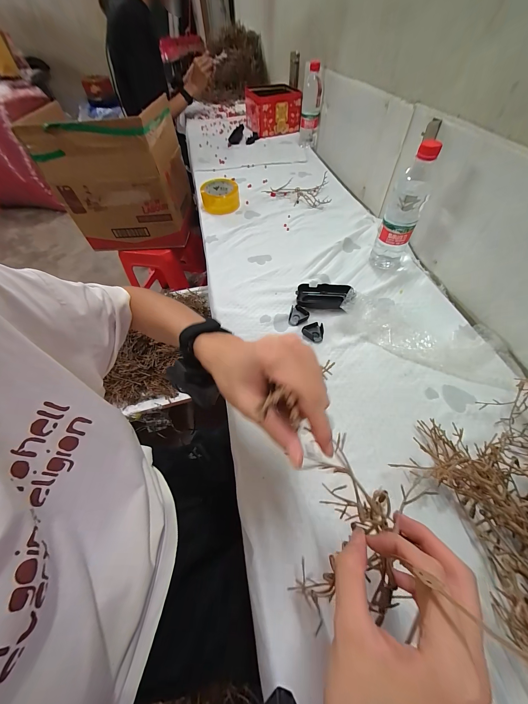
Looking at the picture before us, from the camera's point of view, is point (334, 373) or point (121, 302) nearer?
point (121, 302)

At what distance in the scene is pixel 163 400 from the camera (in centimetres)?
83.6

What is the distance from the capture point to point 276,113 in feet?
3.35

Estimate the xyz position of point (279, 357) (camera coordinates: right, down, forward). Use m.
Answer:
(0.011, 0.004, 0.170)

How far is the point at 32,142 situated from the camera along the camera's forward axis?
0.82m

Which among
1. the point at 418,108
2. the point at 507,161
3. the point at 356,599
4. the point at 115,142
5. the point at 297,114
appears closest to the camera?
the point at 356,599

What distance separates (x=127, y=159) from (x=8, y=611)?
1.15m

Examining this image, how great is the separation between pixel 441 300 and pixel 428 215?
18.6cm

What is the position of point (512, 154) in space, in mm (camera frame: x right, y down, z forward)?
(375, -297, 374)

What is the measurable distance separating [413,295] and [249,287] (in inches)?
13.30

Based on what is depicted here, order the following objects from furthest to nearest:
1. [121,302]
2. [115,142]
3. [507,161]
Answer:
[115,142], [507,161], [121,302]

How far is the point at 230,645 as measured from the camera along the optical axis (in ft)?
1.06

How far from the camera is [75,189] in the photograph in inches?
36.62

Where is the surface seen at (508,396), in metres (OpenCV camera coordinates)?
(0.377, 0.068, 0.384)

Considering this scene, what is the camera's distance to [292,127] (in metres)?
1.07

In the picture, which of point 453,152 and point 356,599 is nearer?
point 356,599

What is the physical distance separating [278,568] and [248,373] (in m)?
0.24

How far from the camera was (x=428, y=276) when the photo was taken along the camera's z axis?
547 mm

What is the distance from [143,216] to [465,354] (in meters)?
1.17

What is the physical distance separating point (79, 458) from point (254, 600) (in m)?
0.25

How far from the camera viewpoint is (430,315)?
1.563 feet

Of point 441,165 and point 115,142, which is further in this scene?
point 115,142

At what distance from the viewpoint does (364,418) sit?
1.212ft
